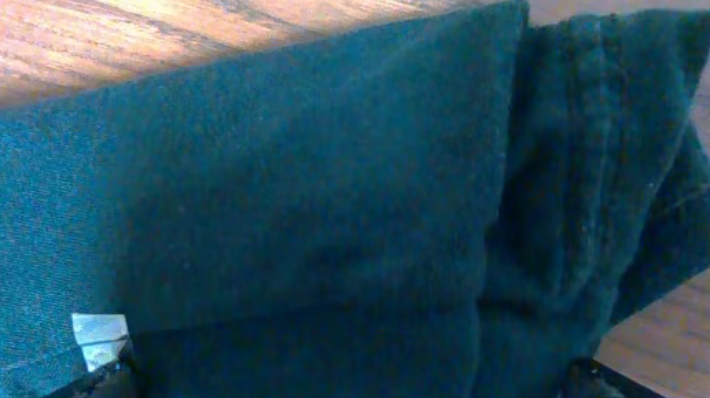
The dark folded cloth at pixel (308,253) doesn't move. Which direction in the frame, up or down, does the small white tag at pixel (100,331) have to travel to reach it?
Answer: up
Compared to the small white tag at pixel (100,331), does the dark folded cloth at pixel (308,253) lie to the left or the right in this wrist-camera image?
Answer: right
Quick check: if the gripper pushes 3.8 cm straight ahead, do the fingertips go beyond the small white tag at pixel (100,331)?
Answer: yes
